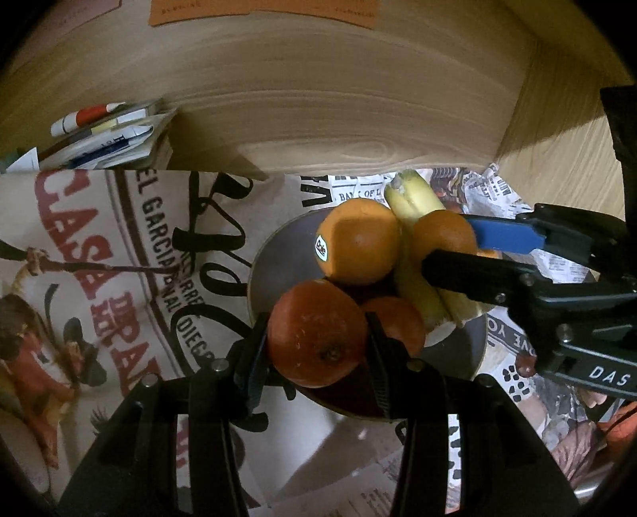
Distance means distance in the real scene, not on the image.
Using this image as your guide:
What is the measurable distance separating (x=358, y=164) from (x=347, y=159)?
1.9cm

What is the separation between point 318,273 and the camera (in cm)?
19.8

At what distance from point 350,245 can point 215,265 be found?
119 millimetres

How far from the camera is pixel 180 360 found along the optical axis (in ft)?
0.442

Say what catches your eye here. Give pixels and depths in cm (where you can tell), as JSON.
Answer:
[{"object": "dark reddish orange", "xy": [317, 334], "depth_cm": 8.9}, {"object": "grey-brown bowl", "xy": [279, 255], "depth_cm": 19.4}, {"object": "printed newspaper sheets", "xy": [100, 259]}, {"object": "wooden back wall", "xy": [319, 100], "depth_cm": 20.8}, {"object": "wooden side panel", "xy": [557, 131]}]

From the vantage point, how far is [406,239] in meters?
0.157

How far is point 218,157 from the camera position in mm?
216

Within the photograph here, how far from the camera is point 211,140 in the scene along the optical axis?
0.200 meters

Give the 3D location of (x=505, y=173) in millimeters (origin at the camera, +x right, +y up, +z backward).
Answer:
(347, 155, -336)

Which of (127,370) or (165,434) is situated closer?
(165,434)

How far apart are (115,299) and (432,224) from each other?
0.649ft

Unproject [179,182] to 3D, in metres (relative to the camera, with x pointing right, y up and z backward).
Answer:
(-0.084, 0.045, -0.126)

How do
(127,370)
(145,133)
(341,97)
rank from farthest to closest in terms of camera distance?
(341,97) → (127,370) → (145,133)

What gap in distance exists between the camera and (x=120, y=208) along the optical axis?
9.9cm

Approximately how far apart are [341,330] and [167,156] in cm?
18.8

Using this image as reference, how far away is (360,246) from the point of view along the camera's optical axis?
15.4cm

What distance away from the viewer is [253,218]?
22.4 centimetres
